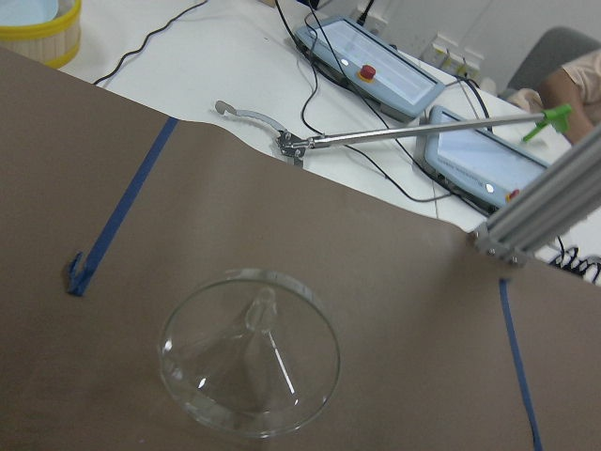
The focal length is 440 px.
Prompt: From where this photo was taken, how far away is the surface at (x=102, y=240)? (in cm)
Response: 34 cm.

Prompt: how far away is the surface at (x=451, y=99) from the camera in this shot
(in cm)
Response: 99 cm.

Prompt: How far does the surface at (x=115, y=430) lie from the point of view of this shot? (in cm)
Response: 26 cm.

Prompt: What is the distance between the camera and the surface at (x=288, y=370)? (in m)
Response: 0.33 m.

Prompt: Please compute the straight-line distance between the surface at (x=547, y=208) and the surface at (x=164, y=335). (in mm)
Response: 387 mm.

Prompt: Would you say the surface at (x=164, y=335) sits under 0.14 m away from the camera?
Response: No.

